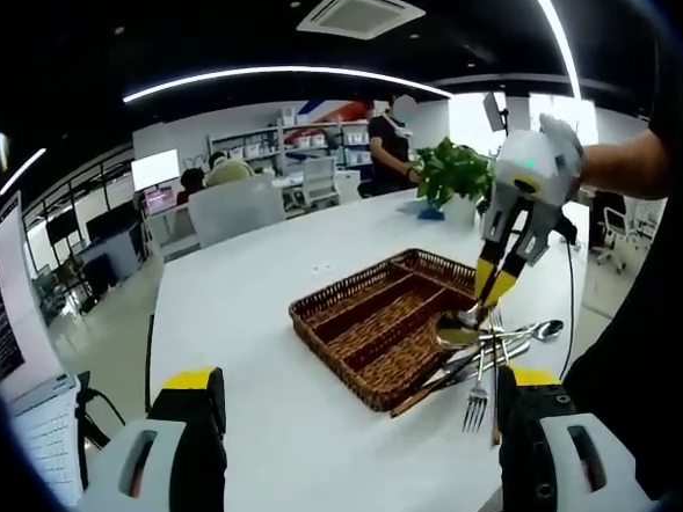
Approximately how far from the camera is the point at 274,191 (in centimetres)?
121.7

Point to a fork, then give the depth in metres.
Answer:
(477,401), 0.243 metres

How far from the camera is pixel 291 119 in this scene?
5386 mm

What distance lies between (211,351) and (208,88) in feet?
19.063

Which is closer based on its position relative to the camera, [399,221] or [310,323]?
[310,323]

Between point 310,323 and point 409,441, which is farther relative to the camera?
point 310,323

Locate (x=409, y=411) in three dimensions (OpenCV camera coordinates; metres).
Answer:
(0.086, 0.199, 0.259)

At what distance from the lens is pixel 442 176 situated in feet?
2.668

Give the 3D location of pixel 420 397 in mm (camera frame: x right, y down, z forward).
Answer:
(104, 188, 275)

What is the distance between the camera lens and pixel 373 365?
1.114ft

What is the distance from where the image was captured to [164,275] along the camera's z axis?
78.0cm

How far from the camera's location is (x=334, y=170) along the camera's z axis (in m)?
3.227

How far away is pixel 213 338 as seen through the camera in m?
0.430

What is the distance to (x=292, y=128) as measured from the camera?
5438 millimetres

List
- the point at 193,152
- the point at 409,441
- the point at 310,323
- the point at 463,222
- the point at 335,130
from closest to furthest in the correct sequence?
the point at 409,441, the point at 310,323, the point at 463,222, the point at 335,130, the point at 193,152

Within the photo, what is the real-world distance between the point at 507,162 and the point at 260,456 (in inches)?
15.92

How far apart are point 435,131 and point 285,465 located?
7.042m

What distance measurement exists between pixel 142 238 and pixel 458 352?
5492 millimetres
